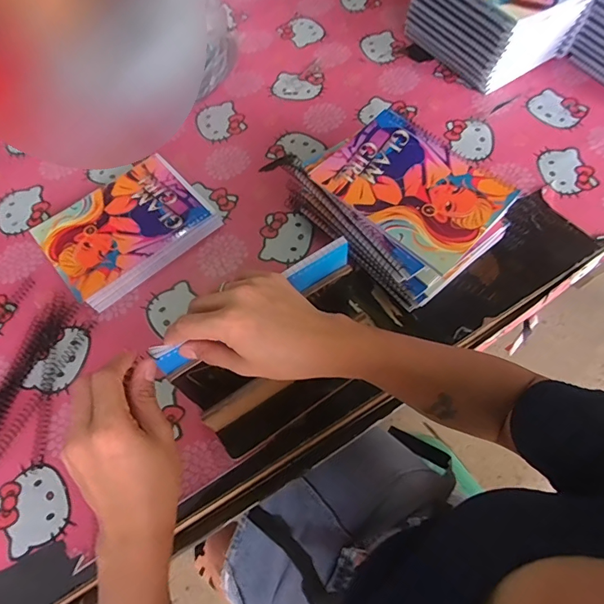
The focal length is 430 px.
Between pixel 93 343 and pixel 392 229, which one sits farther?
pixel 93 343

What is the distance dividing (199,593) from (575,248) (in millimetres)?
1248

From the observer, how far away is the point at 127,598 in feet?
0.95

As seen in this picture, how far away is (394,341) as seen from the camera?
36.9 cm

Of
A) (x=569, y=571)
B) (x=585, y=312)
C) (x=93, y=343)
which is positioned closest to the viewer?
(x=569, y=571)

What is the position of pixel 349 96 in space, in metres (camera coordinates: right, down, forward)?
(0.077, -0.336, 0.703)

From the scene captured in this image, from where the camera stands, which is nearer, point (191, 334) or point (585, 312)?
point (191, 334)

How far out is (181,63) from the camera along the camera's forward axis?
0.66 m

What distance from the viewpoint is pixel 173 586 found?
1177 millimetres

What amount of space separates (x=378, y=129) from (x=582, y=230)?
303 mm

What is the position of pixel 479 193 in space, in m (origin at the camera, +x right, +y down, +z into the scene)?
(0.204, -0.125, 0.494)

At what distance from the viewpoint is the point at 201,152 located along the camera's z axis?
2.162 feet

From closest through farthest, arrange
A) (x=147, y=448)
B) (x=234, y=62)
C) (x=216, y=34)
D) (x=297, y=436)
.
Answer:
(x=147, y=448) → (x=297, y=436) → (x=216, y=34) → (x=234, y=62)

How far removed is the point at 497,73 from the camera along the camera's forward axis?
2.146 feet

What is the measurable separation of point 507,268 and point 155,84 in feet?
1.94

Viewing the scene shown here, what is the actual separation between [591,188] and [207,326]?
1.910 feet

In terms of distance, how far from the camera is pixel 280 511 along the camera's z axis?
25.41 inches

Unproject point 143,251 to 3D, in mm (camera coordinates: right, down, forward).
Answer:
(-203, -65, 550)

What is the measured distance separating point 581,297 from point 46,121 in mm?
1690

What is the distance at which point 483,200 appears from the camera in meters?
0.49

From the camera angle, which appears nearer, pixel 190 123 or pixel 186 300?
pixel 186 300

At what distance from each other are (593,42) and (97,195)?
79.1 cm

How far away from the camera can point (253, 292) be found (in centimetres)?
32.9
